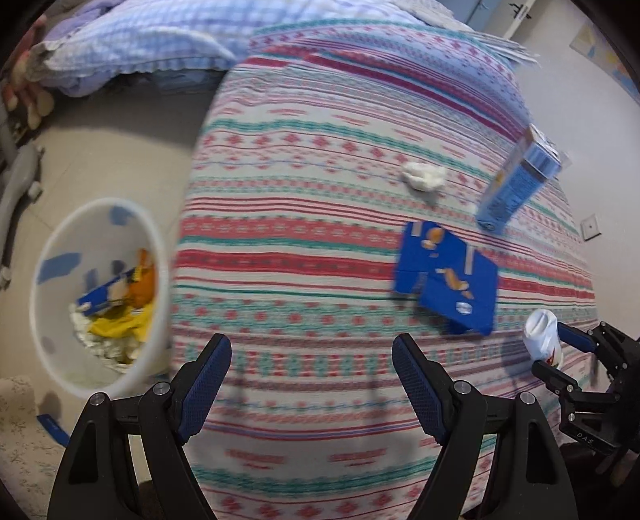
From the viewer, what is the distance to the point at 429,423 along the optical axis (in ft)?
0.213

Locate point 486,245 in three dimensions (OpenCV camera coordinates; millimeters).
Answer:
(169, -16, 212)

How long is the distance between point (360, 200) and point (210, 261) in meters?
0.124

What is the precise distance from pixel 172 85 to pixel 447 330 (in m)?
0.967

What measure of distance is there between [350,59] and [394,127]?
0.436 feet

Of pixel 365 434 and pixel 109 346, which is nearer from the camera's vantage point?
pixel 365 434

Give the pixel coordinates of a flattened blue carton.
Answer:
[446, 273]

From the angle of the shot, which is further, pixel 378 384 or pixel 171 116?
pixel 171 116

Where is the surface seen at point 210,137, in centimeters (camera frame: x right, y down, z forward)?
(-10.5, -12.0, 20.2)

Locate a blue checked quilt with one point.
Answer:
[150, 34]

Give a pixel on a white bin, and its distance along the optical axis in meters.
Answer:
(158,257), 0.156 meters

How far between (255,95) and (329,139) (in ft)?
0.363

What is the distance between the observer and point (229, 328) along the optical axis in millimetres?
146

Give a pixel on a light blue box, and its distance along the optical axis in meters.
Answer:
[519, 184], 0.156 meters

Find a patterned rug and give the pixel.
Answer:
(17, 435)

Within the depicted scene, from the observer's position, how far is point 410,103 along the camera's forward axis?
276 millimetres

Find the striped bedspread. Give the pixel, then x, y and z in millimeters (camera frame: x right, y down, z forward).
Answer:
[304,209], at (-11, -38, 182)

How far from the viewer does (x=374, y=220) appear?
191mm

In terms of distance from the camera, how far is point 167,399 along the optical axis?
61 millimetres

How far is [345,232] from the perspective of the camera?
18.1 centimetres

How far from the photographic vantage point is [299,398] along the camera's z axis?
13.6cm

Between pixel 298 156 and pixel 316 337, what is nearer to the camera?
pixel 316 337

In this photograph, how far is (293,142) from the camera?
207 millimetres
